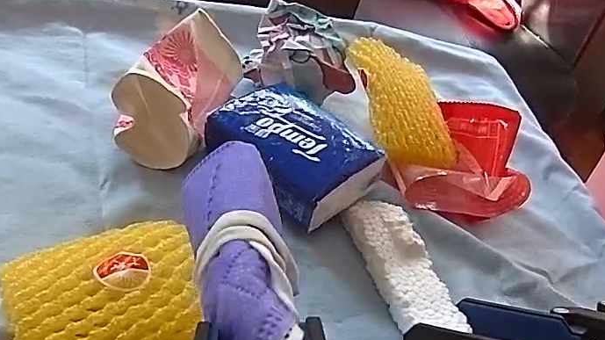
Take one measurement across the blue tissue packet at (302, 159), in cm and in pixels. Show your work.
True size ≈ 7.8 cm
Endpoints: (228, 100), (354, 201)
Size in the image = √((354 - 228)² + (201 - 100)²) = 161 px
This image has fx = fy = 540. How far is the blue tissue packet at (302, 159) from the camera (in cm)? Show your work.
Depth = focal length · true size / size in the image = 540 · 7.8 / 161 = 26.2 cm
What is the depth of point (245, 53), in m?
0.348
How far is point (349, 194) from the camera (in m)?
0.252
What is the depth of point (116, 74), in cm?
29.9
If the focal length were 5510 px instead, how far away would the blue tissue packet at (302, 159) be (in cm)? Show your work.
Depth = focal length · true size / size in the image = 5510 · 7.8 / 161 = 266.9 cm
